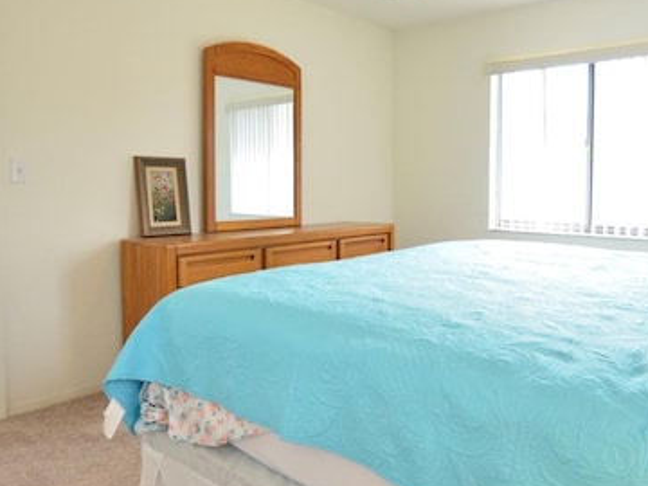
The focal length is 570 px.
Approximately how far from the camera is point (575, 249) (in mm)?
2593

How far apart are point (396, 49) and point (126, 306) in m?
3.04

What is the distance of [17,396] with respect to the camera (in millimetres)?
3059

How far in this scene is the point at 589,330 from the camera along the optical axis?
1304 millimetres

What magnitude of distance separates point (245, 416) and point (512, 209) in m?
3.28

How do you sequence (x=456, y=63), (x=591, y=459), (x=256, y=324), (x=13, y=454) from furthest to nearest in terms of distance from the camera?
(x=456, y=63), (x=13, y=454), (x=256, y=324), (x=591, y=459)

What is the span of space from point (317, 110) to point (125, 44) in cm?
149

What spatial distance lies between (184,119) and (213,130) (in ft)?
0.60

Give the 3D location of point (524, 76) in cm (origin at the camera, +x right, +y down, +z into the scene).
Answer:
(152, -126, 408)

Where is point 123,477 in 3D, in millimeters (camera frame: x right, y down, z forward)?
(-750, 892, 2352)

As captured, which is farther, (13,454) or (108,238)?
(108,238)

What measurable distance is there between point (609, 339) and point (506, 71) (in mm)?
3306

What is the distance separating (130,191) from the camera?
11.1 feet

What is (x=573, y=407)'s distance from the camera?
3.18 ft

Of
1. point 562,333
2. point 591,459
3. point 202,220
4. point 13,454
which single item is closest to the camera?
point 591,459

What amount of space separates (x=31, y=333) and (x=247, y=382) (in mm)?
2004

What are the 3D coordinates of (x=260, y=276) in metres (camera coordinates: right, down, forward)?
(-0.22, 0.11, 2.08)

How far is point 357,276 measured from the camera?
204cm

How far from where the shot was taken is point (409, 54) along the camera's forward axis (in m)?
4.73

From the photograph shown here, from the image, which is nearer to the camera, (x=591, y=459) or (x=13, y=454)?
(x=591, y=459)

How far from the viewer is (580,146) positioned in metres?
3.82

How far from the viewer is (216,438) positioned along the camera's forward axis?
1.66 m

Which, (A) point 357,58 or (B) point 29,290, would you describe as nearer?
(B) point 29,290
